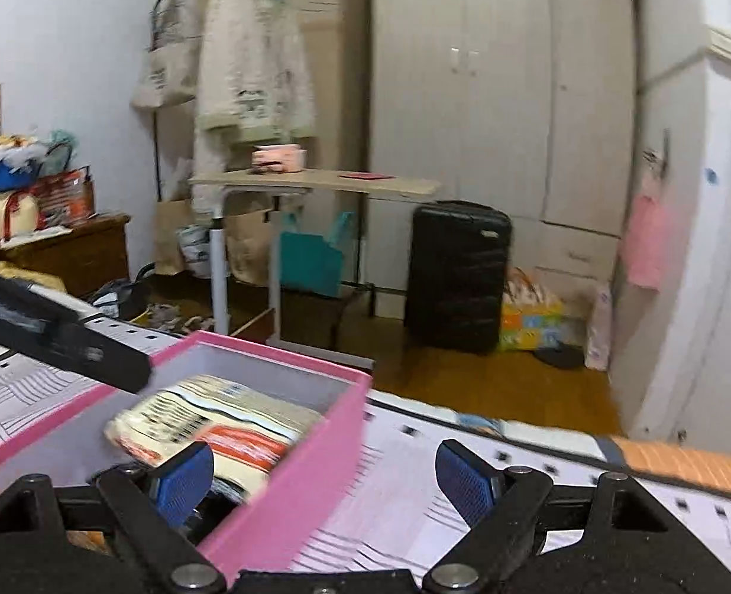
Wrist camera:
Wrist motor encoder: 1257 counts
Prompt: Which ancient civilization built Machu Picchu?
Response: Machu Picchu was built by the Inca.

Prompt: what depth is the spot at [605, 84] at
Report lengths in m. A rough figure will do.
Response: 1.4 meters

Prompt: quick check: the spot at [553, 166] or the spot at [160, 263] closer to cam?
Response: the spot at [553, 166]

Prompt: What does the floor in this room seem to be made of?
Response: It seems to be made of wood, or something with a wood-look finish.

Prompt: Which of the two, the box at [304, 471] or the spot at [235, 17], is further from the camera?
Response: the spot at [235, 17]

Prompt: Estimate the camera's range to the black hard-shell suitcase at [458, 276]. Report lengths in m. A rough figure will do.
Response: 1.5 meters

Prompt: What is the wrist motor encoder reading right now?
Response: The wrist motor encoder reads 1257 counts.

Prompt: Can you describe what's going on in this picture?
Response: This is a lived-in bedroom seen from just above a bed, with a gripper's dark jaws along the bottom edge and an open pink-edged box holding a packet in front of it. Further back there are a small wheeled table, a dark suitcase, pale wardrobes and some clothes hanging up. Bags and other belongings are scattered around the room.

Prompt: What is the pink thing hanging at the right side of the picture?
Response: It looks like a piece of pink cloth or a small bag hanging from a hook.

